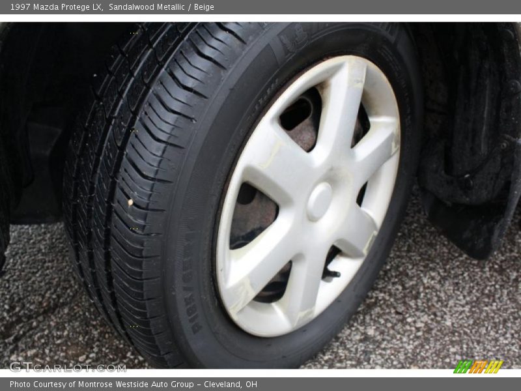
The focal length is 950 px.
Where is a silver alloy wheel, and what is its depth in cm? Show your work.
Pixel: (312, 198)
Opposite edges: (255, 335), (368, 61)
Size in pixels = √((368 - 255)² + (335 - 61)²) = 296 px
Real size ≈ 37.4 cm
Distance = focal length × real size / size in pixels = 950 × 37.4 / 296 = 120.0 cm
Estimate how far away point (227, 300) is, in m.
1.16
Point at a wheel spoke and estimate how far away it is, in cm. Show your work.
Pixel: (341, 105)
Opposite edges: (329, 152), (353, 57)
Size in pixels = √((353 - 329)² + (152 - 57)²) = 98 px
Real size ≈ 12.2 cm
Distance = focal length × real size / size in pixels = 950 × 12.2 / 98 = 118.3 cm
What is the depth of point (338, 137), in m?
1.19
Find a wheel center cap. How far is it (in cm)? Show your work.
Pixel: (319, 201)
Opposite edges: (311, 219), (327, 183)
Size in pixels = √((327 - 311)² + (219 - 183)²) = 39 px
Real size ≈ 5.0 cm
Distance = focal length × real size / size in pixels = 950 × 5.0 / 39 = 121.8 cm
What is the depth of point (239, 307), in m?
1.18
